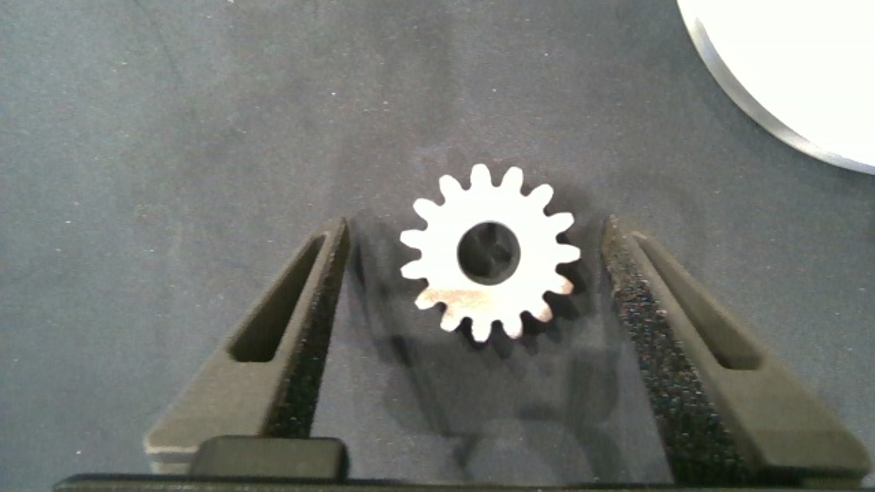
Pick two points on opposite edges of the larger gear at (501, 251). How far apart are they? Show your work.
True span ~ 3.8 cm
Opposite edges: (422, 255), (579, 248)
Span in the image = sqrt((579 - 422)**2 + (255 - 248)**2) = 157 px
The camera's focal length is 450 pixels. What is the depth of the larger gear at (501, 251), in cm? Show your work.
Distance = focal length * true span / span in the image = 450 * 3.8 / 157 = 10.9 cm
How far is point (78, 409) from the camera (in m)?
0.14
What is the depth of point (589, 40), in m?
0.13
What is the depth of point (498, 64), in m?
0.13
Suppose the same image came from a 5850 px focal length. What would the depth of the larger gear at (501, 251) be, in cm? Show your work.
Distance = focal length * true span / span in the image = 5850 * 3.8 / 157 = 141.6 cm
